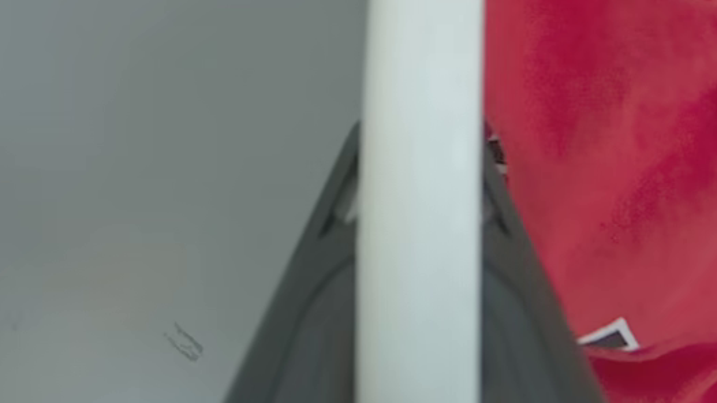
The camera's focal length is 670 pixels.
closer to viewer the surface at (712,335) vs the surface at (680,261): The surface at (680,261)
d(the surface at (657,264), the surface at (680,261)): 0.6 centimeters
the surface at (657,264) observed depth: 13.4 centimeters
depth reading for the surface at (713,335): 16.1 centimeters
